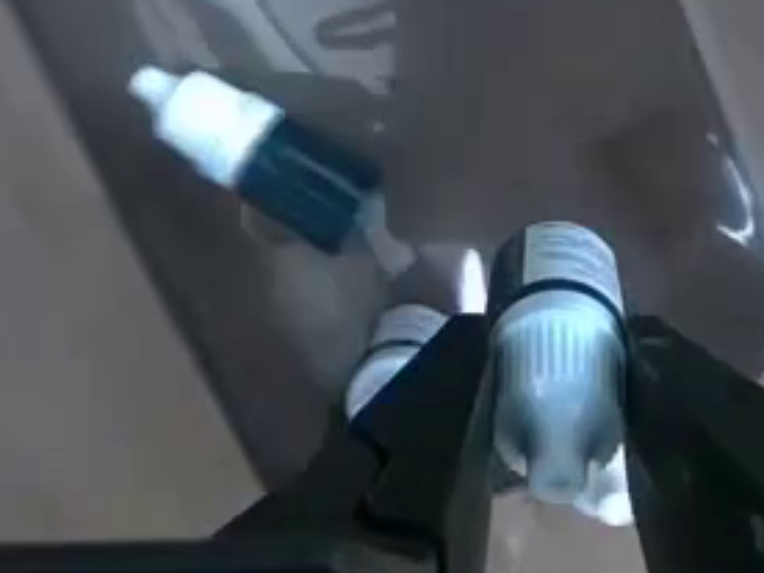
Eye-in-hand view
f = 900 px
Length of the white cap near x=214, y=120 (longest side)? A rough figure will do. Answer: 3 cm
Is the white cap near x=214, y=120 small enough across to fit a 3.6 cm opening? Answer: yes
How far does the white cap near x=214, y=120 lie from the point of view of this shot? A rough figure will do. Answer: 16 cm
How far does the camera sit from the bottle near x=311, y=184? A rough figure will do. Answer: 16 cm
